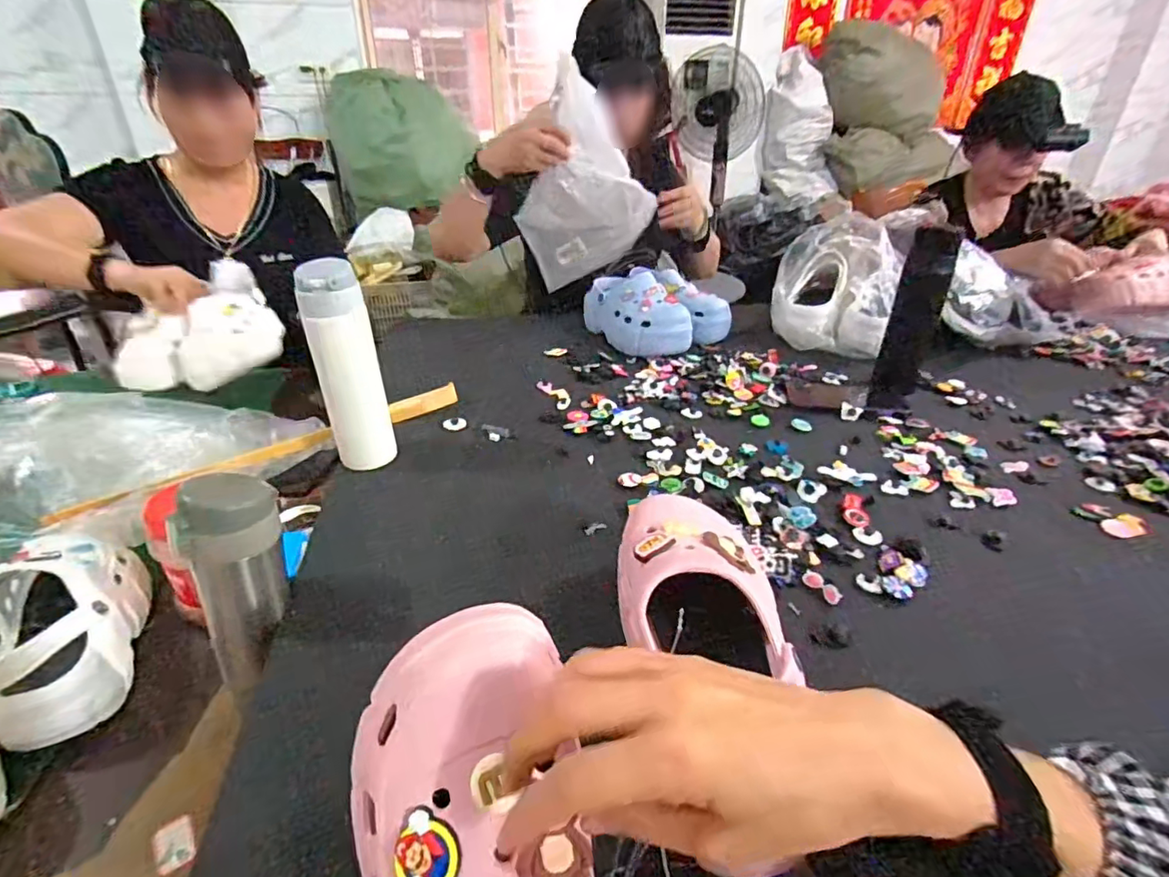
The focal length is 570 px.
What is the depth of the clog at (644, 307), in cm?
100.3
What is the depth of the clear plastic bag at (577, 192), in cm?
100.1
